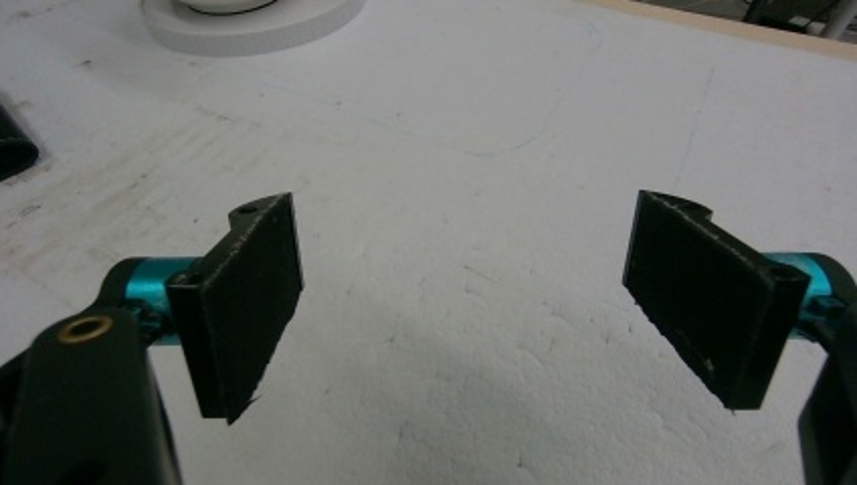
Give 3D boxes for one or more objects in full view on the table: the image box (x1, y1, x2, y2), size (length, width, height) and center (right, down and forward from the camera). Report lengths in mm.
black object: [625, 192, 808, 408], [53, 11, 76], [63, 22, 116] mm

